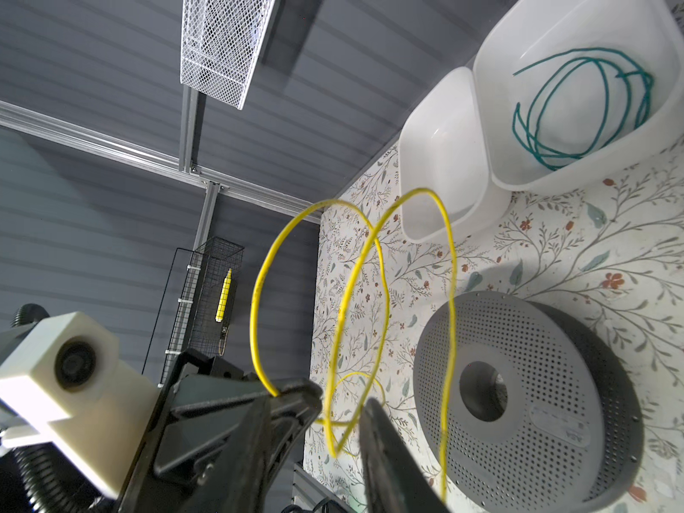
Operator: Could you estimate how much farther the surface at <284, 118> is from the camera than the surface at <549, 390> (millimetres)?
Robot: 414 millimeters
Operator: Measure how far the surface at <139, 124> and the surface at <284, 118> are from each other. Use millimetres.
Robot: 390 millimeters
Operator: Tell me the distance from the viewpoint to the surface at <580, 140>. Use millimetres.
Robot: 350 millimeters
Operator: Quick one: depth of the surface at <599, 250> (millimetres)?
Robot: 317 millimeters
